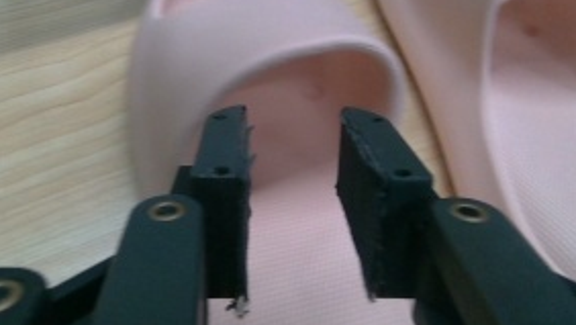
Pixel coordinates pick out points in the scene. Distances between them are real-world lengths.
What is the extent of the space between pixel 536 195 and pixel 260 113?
131mm

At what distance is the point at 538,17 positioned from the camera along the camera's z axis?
10.78 inches

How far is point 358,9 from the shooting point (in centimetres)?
28.3

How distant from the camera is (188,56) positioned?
6.12 inches

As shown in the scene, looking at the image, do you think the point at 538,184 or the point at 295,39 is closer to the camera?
the point at 295,39

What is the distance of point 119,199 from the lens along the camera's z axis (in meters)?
0.187

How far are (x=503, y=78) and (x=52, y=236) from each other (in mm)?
234

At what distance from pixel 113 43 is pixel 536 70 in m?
0.232

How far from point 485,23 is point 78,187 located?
0.196 meters

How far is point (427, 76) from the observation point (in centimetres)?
24.1

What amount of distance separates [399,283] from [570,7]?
234 mm

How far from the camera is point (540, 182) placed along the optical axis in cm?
20.6

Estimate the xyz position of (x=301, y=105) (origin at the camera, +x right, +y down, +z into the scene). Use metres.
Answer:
(0.006, -0.028, 0.217)

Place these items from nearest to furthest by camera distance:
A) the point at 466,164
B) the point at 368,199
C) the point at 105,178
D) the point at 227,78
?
the point at 368,199, the point at 227,78, the point at 105,178, the point at 466,164

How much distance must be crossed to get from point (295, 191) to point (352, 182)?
10.9 cm

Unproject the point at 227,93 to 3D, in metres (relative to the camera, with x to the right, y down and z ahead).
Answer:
(-0.018, -0.021, 0.133)

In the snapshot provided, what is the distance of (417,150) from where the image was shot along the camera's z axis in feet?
0.772

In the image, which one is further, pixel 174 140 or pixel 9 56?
pixel 9 56

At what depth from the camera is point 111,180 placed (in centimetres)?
19.0

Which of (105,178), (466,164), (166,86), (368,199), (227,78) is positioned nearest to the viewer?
(368,199)

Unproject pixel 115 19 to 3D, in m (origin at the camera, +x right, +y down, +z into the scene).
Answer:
(-0.095, -0.079, 0.237)

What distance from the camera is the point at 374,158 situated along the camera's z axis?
0.087 meters

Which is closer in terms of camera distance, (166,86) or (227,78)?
(227,78)
